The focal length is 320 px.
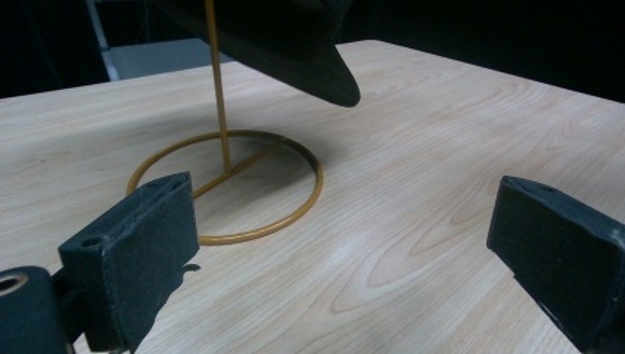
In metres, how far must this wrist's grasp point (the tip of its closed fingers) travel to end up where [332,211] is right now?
0.129

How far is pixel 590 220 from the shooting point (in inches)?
2.63

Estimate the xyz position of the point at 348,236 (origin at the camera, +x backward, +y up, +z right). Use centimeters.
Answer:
(-21.7, -4.1, 2.6)

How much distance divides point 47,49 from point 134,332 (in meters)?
1.634

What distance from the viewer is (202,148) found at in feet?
1.024

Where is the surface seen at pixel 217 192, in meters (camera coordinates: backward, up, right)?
(-0.253, -0.013, -0.074)

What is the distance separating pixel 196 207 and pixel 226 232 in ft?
0.123

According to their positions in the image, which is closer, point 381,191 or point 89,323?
point 89,323

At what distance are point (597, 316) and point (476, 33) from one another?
41.62 inches

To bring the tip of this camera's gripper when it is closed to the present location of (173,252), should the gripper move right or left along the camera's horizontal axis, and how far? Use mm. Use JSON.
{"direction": "left", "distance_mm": 45}

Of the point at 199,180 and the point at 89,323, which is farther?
the point at 199,180

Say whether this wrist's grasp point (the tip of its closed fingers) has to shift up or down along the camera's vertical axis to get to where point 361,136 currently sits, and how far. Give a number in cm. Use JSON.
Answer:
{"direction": "up", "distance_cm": 5.0}

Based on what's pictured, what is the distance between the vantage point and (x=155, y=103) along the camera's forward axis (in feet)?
1.317

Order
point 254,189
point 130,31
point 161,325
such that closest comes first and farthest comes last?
point 161,325
point 254,189
point 130,31

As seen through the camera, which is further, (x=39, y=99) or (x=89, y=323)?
(x=39, y=99)

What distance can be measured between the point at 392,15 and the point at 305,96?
109.9cm

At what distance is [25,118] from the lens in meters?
0.356

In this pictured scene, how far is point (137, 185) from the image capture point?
0.852 feet

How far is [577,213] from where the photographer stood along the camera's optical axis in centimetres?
7.0

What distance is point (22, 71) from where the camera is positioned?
51.83 inches

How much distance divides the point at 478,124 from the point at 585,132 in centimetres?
12.1

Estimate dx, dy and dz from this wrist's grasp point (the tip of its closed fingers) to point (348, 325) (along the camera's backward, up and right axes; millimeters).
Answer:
(-52, -70, 9)

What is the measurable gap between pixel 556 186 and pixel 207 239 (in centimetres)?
29.0

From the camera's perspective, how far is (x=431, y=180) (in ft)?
0.908

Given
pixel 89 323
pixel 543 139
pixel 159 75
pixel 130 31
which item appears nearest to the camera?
pixel 89 323

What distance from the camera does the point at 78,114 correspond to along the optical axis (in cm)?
37.0

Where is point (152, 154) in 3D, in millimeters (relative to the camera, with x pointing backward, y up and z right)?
(-302, 21, -151)
